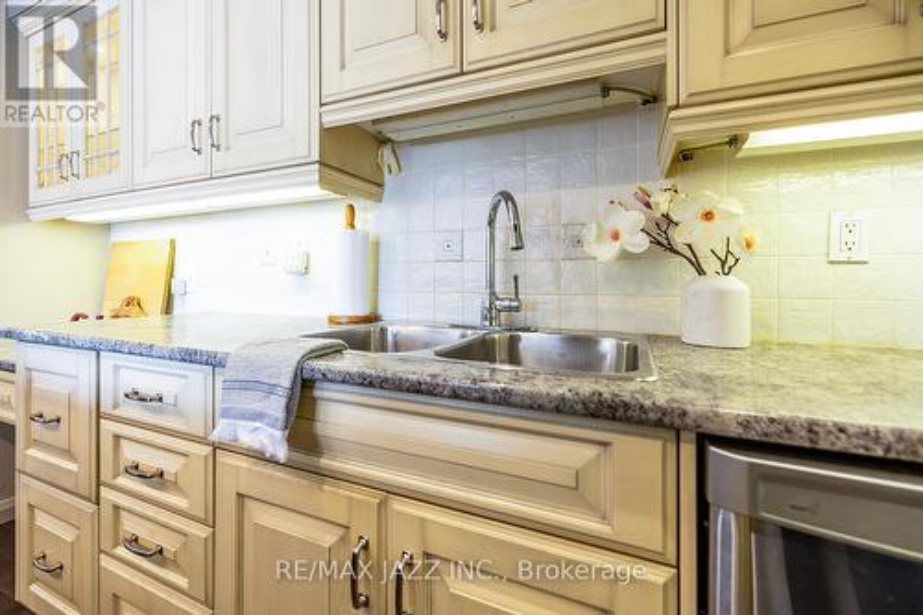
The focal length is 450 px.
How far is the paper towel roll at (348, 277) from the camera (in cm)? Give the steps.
Edge pixels: (350, 228), (350, 314)
Physical size ≈ 27.2 cm
Size in the image = 314 - 228 = 86 px
Depth = focal length × physical size / size in the image = 450 × 27.2 / 86 = 142.3 cm
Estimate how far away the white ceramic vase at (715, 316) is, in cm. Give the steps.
Edge pixels: (715, 275), (715, 347)
Physical size ≈ 15.0 cm
Size in the image = 347 - 275 = 72 px
Depth = focal length × physical size / size in the image = 450 × 15.0 / 72 = 93.8 cm
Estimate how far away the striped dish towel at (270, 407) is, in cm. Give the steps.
Edge pixels: (333, 338), (267, 459)
Physical size ≈ 24.7 cm
Size in the image = √((333 - 267)² + (459 - 338)²) = 138 px
Depth = focal length × physical size / size in the image = 450 × 24.7 / 138 = 80.5 cm
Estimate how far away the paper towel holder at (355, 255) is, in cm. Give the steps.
Edge pixels: (351, 202), (351, 324)
Physical size ≈ 39.2 cm
Size in the image = 324 - 202 = 122 px
Depth = focal length × physical size / size in the image = 450 × 39.2 / 122 = 144.6 cm
